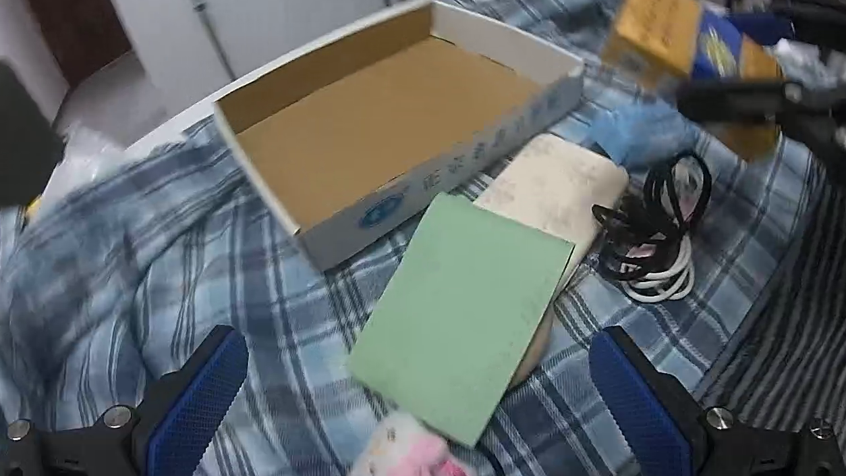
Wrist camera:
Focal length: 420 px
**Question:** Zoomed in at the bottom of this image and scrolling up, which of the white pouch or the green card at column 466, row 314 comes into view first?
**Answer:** the green card

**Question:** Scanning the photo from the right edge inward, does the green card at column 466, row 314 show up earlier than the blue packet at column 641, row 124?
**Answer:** no

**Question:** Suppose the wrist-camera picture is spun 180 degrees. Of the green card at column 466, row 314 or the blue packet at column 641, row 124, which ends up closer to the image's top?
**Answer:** the green card

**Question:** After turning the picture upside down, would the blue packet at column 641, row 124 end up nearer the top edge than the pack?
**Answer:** yes

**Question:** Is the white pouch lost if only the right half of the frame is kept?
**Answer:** no

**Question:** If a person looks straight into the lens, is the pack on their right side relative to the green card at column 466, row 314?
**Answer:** no

